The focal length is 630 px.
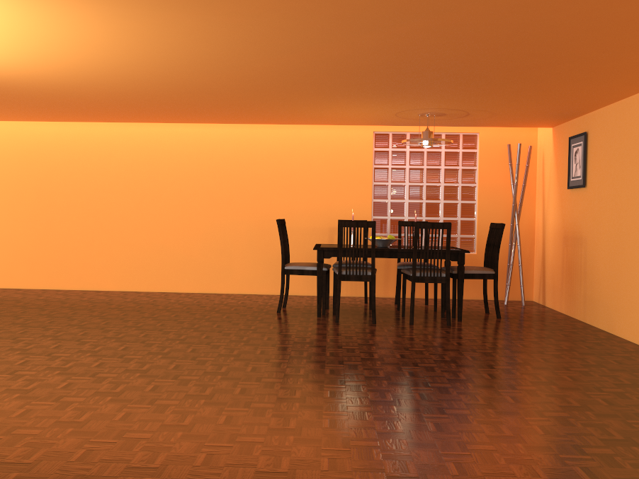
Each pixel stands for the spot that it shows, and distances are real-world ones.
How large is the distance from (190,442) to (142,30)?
1936 mm

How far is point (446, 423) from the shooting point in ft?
8.41

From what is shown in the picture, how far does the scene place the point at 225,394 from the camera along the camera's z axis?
9.48 ft

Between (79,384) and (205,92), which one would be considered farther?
(205,92)

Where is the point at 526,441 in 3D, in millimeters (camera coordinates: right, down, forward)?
(769, 755, 2374)

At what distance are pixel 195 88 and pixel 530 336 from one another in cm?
295

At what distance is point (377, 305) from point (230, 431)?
12.0ft

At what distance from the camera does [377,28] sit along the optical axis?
2.94 meters

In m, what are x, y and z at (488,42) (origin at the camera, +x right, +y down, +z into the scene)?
(0.85, -0.99, 3.16)

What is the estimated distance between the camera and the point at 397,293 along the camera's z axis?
6.00m

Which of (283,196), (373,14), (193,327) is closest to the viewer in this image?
(373,14)

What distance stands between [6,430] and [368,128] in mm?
4836

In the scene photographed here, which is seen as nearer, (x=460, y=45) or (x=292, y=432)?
(x=292, y=432)

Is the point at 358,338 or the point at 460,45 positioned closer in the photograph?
the point at 460,45

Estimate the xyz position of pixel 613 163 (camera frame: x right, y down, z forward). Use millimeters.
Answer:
(2185, -569, 4714)

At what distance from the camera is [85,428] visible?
94.1 inches

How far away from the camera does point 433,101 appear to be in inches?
188

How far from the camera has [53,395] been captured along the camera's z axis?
110 inches

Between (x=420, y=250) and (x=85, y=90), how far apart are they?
2.78m

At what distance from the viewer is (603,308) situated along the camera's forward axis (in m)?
4.87

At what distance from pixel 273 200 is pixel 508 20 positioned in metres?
3.99

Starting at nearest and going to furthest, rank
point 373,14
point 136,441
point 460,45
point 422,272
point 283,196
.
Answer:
1. point 136,441
2. point 373,14
3. point 460,45
4. point 422,272
5. point 283,196

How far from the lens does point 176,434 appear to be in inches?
92.7
